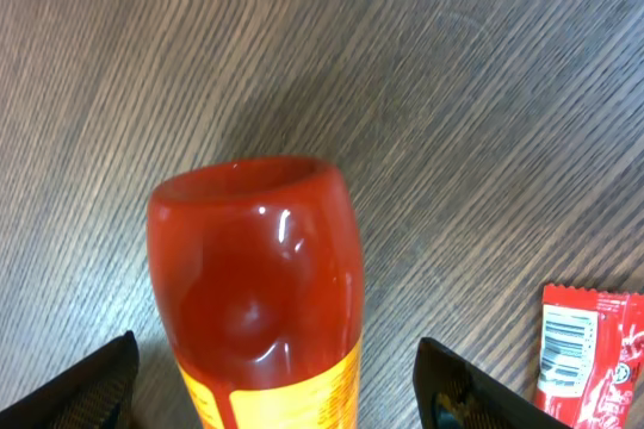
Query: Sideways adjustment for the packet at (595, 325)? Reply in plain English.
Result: Something like 11.1 centimetres right.
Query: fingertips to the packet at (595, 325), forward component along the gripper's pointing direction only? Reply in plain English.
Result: It's 3.3 centimetres.
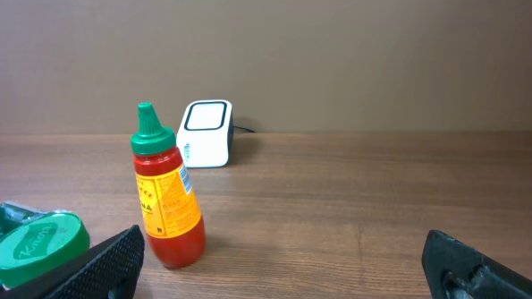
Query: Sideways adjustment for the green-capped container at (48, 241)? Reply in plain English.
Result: Something like 20.5 centimetres left.
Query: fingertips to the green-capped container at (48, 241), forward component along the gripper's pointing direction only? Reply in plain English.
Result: It's 11.7 centimetres.
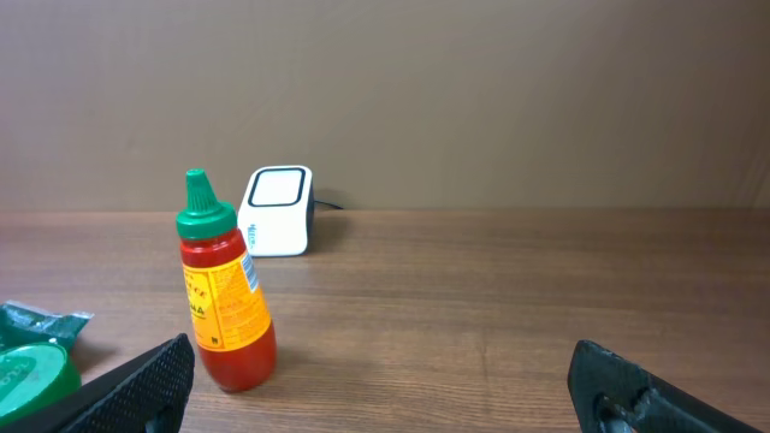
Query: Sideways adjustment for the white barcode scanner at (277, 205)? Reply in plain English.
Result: Something like 14.0 centimetres left.
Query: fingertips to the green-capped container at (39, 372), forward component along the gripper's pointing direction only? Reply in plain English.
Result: It's 10.3 centimetres.
